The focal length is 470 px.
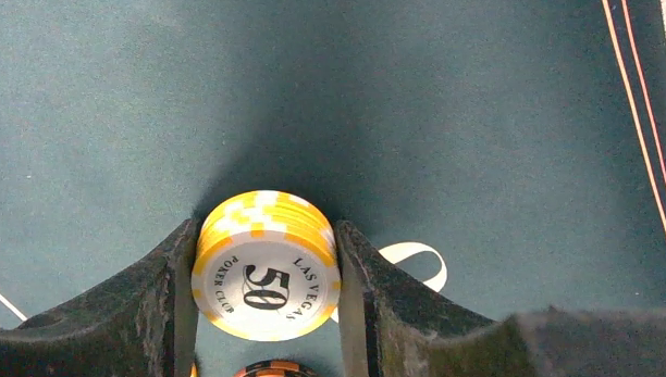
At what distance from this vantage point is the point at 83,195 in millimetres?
141

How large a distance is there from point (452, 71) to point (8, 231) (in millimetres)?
147

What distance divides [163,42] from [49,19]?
0.100ft

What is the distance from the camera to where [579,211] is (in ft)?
0.516

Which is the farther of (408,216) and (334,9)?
(408,216)

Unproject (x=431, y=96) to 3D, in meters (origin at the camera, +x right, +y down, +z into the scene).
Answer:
(0.027, -0.026, 0.135)

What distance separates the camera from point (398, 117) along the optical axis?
13.7 cm

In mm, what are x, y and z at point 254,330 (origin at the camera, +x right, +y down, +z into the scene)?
(-22, 40, 132)

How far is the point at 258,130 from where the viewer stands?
5.34 inches

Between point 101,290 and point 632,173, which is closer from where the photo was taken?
point 101,290

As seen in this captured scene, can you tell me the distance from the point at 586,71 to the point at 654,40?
0.019m

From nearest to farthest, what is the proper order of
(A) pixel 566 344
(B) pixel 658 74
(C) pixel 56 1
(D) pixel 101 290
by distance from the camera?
(A) pixel 566 344 < (D) pixel 101 290 < (C) pixel 56 1 < (B) pixel 658 74

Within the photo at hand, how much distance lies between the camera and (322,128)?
137 millimetres

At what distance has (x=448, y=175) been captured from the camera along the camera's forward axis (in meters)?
0.147

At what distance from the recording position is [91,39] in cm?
11.9

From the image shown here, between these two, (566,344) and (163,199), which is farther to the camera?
(163,199)

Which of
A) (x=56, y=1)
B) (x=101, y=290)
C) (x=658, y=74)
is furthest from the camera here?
(x=658, y=74)

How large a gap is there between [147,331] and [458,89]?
0.101 m

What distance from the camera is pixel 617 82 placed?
13.9 centimetres

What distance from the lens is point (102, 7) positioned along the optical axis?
0.380 ft

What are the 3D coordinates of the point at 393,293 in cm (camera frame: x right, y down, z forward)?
(1.1, 1.9, 8.9)

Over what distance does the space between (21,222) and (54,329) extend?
101 mm

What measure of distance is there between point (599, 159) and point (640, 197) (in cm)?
2.3
